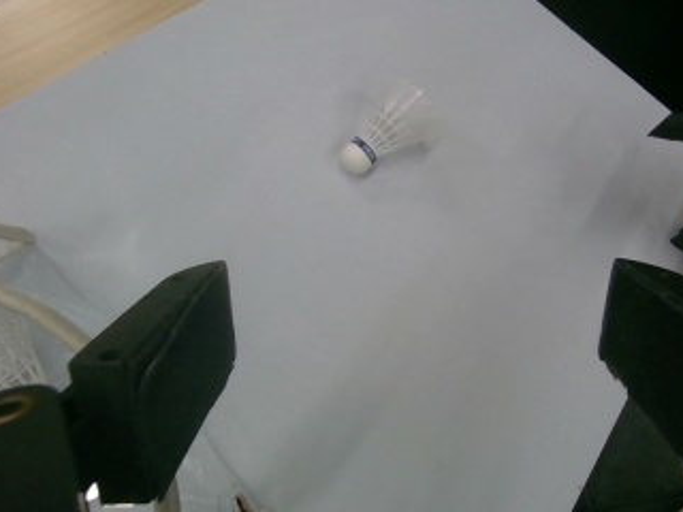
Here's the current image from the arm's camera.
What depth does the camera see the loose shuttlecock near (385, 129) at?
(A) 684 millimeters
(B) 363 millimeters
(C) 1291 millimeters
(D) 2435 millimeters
(B) 363 millimeters
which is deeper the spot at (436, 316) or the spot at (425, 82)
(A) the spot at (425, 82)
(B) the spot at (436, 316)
(A) the spot at (425, 82)
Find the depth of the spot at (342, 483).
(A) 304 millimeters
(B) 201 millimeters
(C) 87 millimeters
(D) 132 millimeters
(A) 304 millimeters
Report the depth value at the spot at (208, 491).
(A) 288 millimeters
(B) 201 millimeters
(A) 288 millimeters
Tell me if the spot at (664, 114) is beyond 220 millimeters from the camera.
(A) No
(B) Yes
(B) Yes
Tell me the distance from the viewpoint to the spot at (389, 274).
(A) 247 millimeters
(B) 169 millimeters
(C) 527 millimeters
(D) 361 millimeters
(D) 361 millimeters
